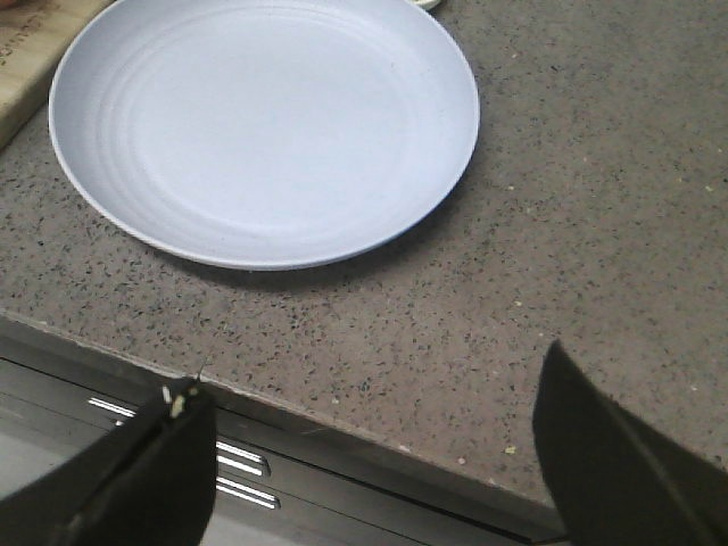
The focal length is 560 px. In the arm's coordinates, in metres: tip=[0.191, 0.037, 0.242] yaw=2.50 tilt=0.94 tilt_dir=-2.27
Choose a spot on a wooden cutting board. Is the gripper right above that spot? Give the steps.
Wooden cutting board: at (39, 29)
Where the gripper would land: (349, 519)
Offset right in the picture ≈ -0.185 m
Offset up in the picture ≈ 0.263 m
Picture right, in the arm's axes = (cos(yaw), sin(yaw)) = (cos(2.50), sin(2.50)) = (-0.801, 0.598)
Picture up, in the arm's axes = (-sin(yaw), cos(yaw)) = (-0.598, -0.801)
Move = offset right × picture right + offset up × picture up = -0.185 × (-0.801, 0.598) + 0.263 × (-0.598, -0.801) = (-0.009, -0.321) m
Goal = tip + move = (0.191, 0.037) + (-0.009, -0.321) = (0.182, -0.284) m
Length of the move = √((-0.009)² + (-0.321)²) = 0.321 m
Lined up (within 0.02 m)? 0.321 ≥ 0.02, so no
